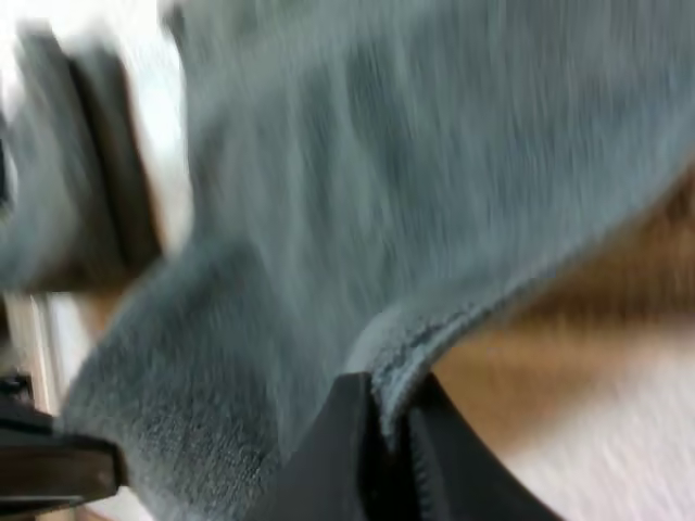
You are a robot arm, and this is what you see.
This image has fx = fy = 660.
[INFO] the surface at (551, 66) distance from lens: 22.9 centimetres.
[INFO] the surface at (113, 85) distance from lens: 42.5 centimetres.
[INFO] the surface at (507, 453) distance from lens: 25.2 centimetres.
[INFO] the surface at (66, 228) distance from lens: 40.0 centimetres.
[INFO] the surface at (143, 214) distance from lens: 42.0 centimetres.
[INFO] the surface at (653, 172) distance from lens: 20.8 centimetres.
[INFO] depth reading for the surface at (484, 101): 24.7 centimetres.
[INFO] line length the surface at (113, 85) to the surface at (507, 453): 33.2 centimetres.
